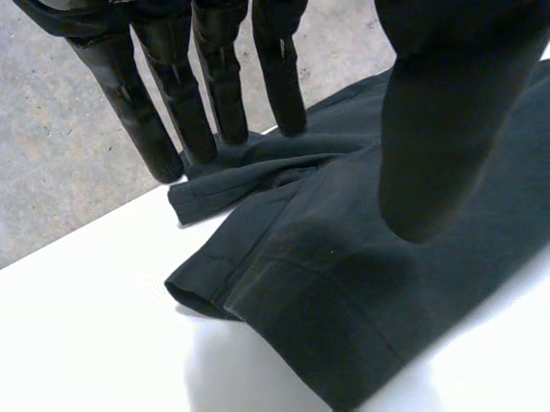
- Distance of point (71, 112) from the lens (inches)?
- 22in
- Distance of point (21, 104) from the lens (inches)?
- 21in
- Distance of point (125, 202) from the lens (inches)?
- 25in
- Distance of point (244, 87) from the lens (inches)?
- 27in
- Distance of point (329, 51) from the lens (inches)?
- 29in
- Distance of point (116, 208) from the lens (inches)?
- 24in
